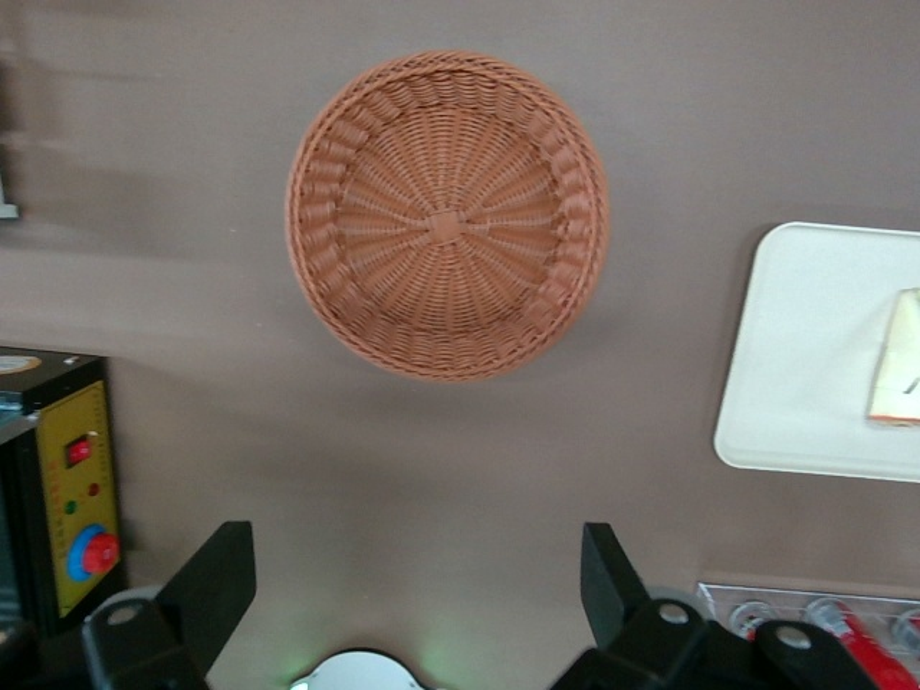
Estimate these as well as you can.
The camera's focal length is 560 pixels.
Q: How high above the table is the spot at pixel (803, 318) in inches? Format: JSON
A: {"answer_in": 0.0}
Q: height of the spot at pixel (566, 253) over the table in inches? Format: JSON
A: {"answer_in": 1.0}
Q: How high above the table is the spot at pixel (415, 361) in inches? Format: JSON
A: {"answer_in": 1.9}
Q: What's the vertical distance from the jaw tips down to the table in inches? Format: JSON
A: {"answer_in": 17.0}
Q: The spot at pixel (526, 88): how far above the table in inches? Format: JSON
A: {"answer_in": 2.1}
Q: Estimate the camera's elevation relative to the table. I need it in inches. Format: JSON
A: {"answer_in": 22.6}
